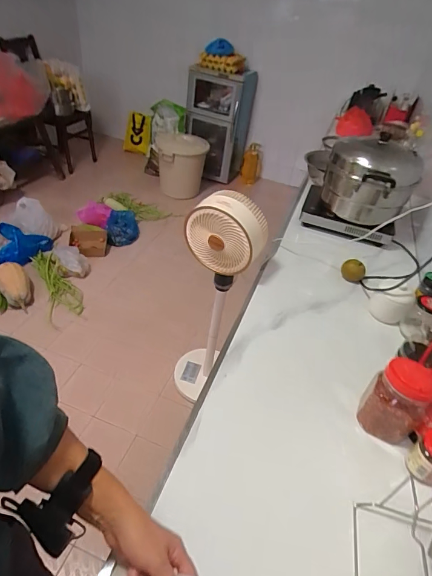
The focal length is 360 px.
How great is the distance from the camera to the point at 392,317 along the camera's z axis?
3.380 feet

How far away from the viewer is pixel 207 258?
1113 millimetres

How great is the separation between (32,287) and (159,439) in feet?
3.46

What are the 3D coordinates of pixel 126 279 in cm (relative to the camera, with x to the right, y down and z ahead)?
(-52.1, -4.8, 212.9)

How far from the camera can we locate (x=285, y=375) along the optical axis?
2.930ft

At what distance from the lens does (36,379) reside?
1.368 ft

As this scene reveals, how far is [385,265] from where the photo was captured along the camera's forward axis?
130.2 centimetres

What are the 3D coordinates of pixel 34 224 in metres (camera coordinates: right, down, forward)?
(-1.058, -0.373, 2.127)

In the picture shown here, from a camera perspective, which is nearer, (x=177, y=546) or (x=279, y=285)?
(x=177, y=546)

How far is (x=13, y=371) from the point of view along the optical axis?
0.40 metres

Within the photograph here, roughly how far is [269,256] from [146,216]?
5.091 feet

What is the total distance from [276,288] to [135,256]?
53.81 inches

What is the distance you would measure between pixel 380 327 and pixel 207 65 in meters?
2.05

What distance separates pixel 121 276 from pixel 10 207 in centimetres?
99.5

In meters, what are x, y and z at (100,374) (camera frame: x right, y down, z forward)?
(-0.517, 0.387, 1.627)

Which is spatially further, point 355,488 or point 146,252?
point 146,252

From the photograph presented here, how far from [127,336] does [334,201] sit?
115.0 cm

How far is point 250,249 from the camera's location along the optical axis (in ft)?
3.35

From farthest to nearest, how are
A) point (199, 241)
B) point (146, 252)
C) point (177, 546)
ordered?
point (146, 252) > point (199, 241) > point (177, 546)

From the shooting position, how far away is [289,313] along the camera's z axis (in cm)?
102.1

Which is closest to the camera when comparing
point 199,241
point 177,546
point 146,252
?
point 177,546

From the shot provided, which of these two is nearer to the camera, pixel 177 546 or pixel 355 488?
pixel 177 546

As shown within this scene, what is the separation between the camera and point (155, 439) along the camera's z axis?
146.9cm
